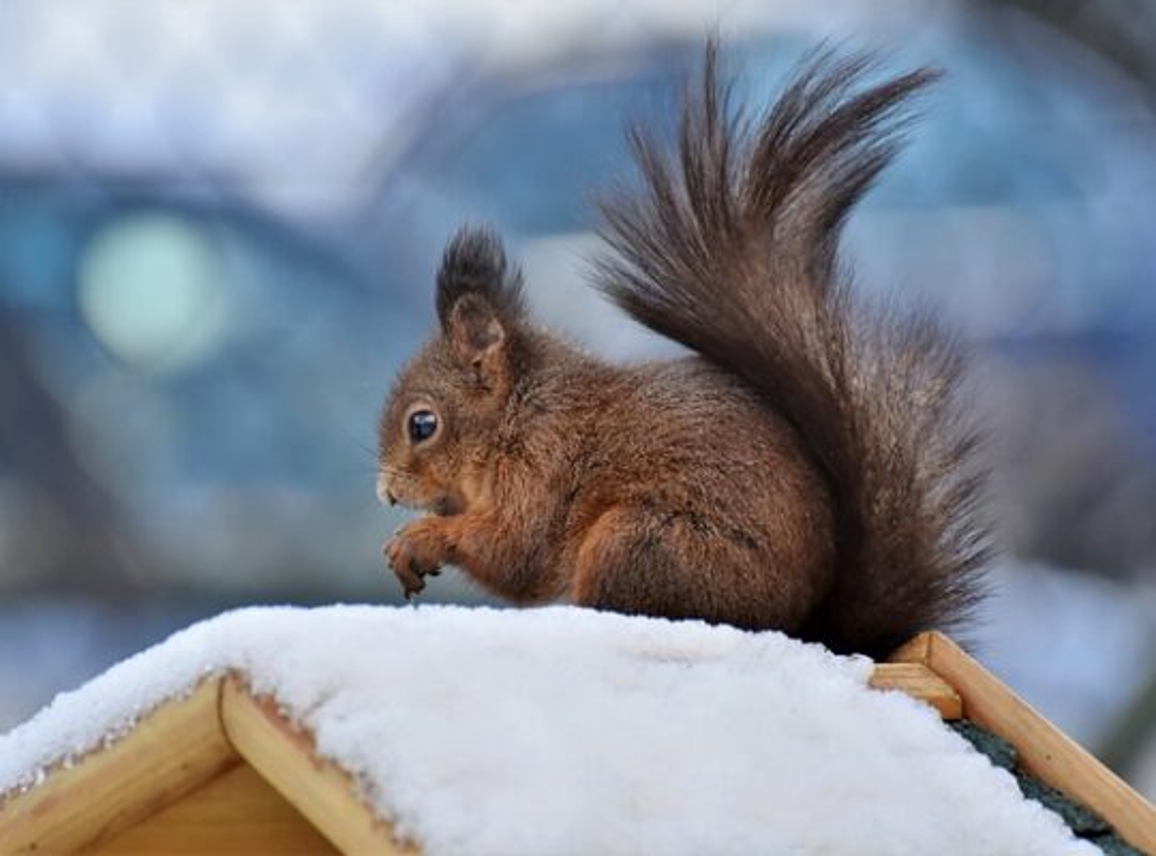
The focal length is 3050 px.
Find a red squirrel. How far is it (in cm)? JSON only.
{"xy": [718, 426], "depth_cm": 95.0}
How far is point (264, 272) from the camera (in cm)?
137.2
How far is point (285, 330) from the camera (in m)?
1.366
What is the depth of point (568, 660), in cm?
82.1
